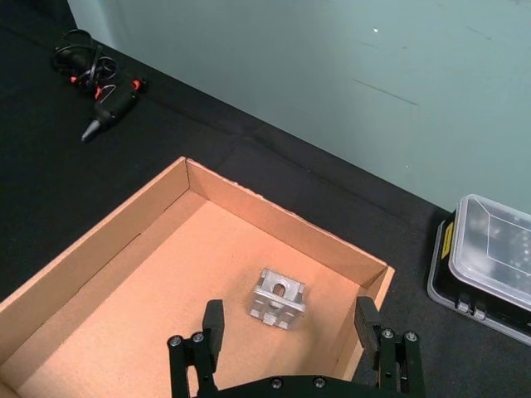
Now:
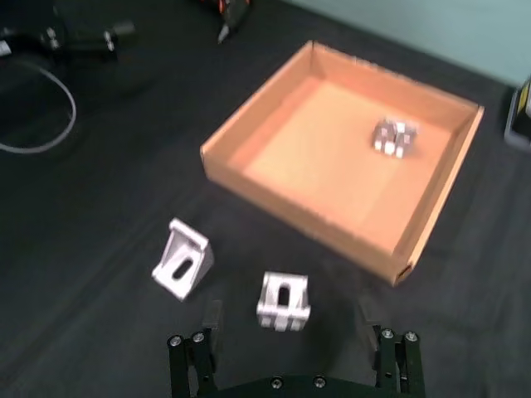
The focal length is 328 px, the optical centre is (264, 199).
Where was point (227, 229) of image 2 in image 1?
out of view
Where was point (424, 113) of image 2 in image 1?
[325, 256]
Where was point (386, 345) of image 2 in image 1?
on the gripper
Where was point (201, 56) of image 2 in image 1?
[55, 157]
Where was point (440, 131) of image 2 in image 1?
[346, 282]
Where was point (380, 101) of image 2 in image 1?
[273, 234]
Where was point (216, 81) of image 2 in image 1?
[62, 195]
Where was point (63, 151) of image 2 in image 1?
out of view
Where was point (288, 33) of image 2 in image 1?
[179, 129]
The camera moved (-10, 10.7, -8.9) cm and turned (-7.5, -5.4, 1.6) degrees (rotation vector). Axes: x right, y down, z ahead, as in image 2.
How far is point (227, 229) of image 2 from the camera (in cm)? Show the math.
Match in image 1: out of view, so can't triangulate
Depth: about 29.4 cm
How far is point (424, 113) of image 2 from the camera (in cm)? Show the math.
Match in image 1: (325, 256)
Lens distortion: small
With the camera's turn undone = (325, 256) rotated by (7.5, 5.4, -1.6) degrees = (358, 211)
Parallax in y = 211 - 113 = 98 px
Pixels from centre = 211 - 199 = 12 px
Depth = (focal length * move down - pixels from centre * move ahead) / parallax = (328 * 10.7 - 12 * (-8.9)) / 98 = (3509.6 - (-106.8)) / 98 = 3616.4 / 98 = 36.9 cm
